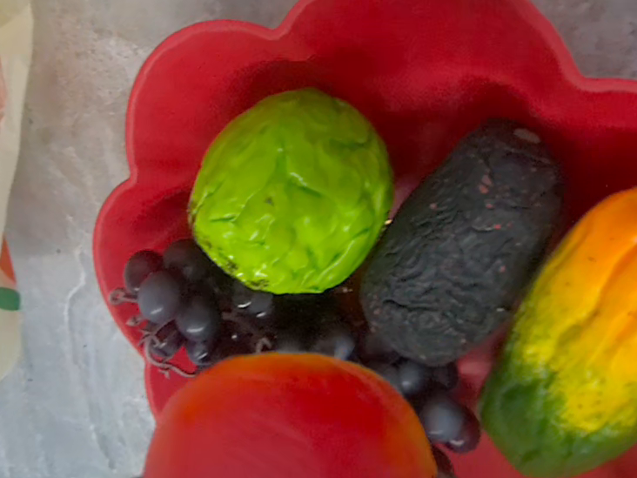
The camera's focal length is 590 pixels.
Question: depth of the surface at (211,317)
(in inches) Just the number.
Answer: 9.0

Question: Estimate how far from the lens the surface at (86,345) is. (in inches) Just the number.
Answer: 14.7

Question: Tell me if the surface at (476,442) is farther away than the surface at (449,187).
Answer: yes

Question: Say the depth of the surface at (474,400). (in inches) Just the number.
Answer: 9.9

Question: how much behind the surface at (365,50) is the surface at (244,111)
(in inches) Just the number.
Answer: 1.2

